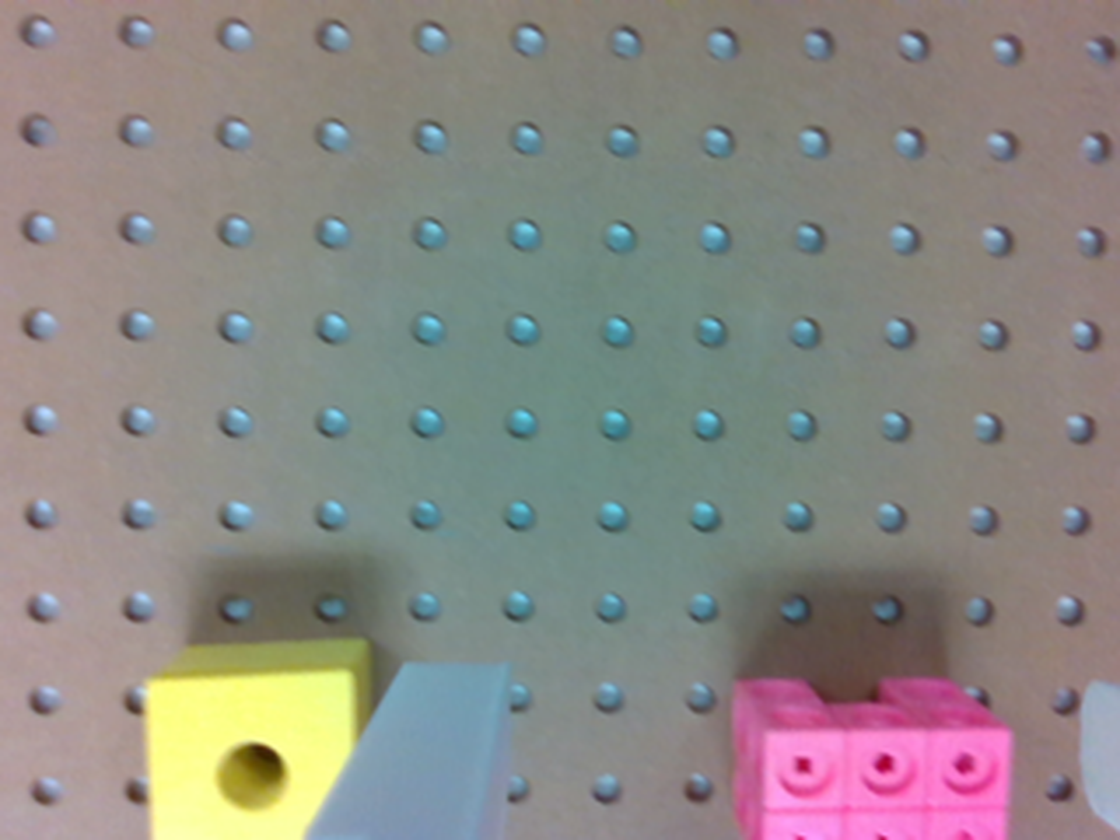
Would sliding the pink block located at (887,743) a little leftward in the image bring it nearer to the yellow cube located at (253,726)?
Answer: yes
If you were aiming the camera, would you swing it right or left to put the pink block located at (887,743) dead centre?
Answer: right
